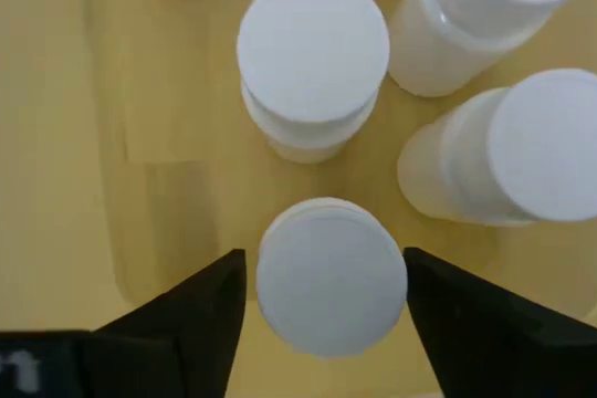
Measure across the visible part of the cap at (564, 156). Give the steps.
True size ~ 3.4 cm
Opposite edges: (564, 70), (564, 220)
Size in the image = 220 - 70 = 150 px
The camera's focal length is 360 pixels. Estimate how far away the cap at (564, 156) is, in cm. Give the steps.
Depth = focal length * true size / size in the image = 360 * 3.4 / 150 = 8.2 cm
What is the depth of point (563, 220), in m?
0.081
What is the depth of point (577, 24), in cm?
15.0
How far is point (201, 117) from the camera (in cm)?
15.5
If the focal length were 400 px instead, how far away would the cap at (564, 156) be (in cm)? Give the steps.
Depth = focal length * true size / size in the image = 400 * 3.4 / 150 = 9.1 cm
